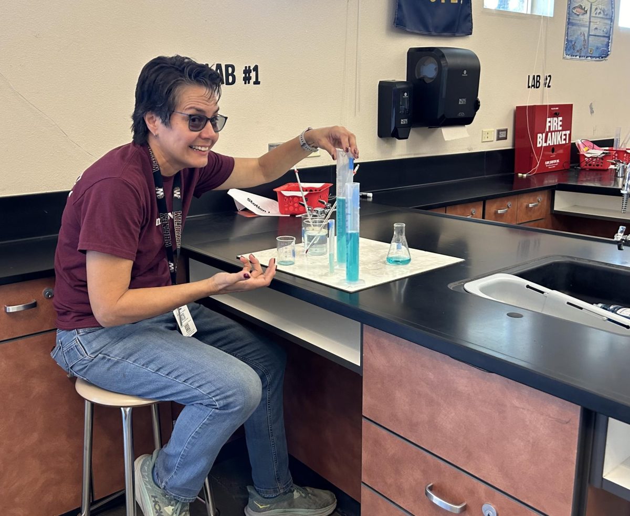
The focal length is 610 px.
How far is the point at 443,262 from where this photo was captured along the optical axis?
5.43 ft

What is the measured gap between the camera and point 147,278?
1.63 metres

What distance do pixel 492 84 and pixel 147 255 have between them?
8.86ft

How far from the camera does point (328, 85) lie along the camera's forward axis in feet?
9.46

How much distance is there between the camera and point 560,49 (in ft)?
13.1

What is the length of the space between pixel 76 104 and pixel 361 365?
147 cm

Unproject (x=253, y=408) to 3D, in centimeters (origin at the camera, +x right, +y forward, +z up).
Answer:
(-16, 157, -39)

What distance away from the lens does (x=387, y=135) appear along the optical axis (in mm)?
3113

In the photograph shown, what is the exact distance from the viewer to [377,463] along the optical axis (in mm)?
1429

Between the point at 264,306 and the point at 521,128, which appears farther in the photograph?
the point at 521,128

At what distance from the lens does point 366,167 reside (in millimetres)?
3094

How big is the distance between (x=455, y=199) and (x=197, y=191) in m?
1.34

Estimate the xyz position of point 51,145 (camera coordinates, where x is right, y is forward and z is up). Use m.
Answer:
(-0.93, 2.15, 0.40)

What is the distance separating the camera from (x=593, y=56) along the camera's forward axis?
4254 millimetres

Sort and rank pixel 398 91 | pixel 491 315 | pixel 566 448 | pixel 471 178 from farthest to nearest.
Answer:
1. pixel 471 178
2. pixel 398 91
3. pixel 491 315
4. pixel 566 448

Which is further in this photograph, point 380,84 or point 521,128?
point 521,128

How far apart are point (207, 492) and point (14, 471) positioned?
0.57 m

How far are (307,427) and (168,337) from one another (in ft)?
2.49

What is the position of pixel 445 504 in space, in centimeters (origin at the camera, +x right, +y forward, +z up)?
(27, 124, -50)

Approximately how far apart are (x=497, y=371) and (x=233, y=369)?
72 cm

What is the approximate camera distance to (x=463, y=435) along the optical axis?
3.93 ft

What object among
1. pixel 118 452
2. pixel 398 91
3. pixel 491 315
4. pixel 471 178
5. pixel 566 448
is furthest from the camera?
pixel 471 178

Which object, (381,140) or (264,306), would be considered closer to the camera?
(264,306)
